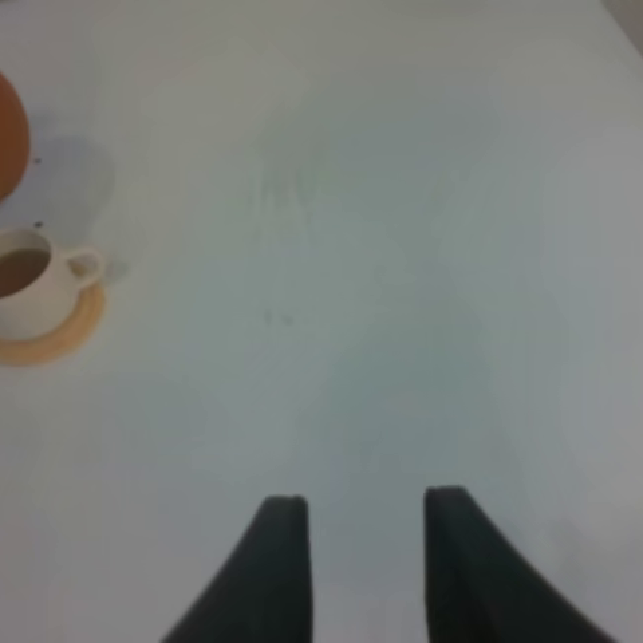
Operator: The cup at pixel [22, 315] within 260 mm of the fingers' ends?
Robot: nope
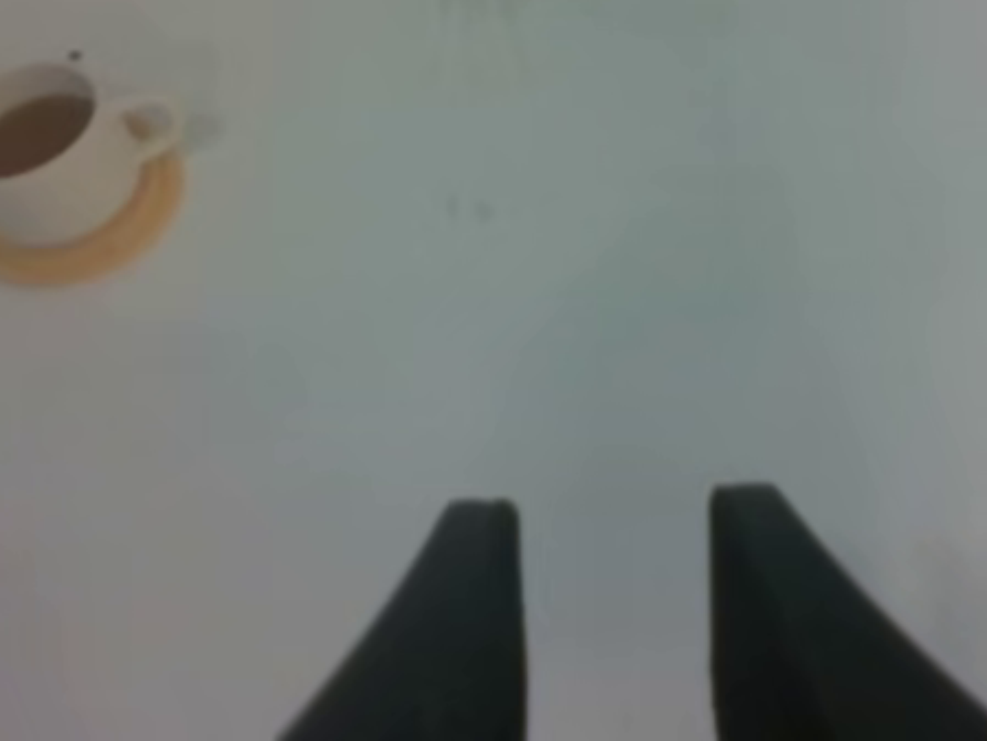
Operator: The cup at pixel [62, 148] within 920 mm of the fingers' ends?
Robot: yep
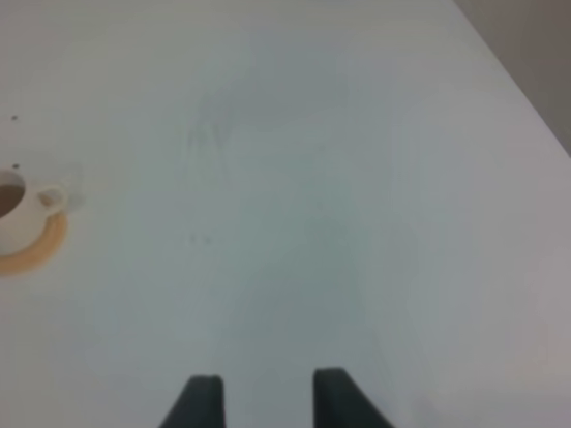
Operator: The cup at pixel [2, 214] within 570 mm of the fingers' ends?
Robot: yep
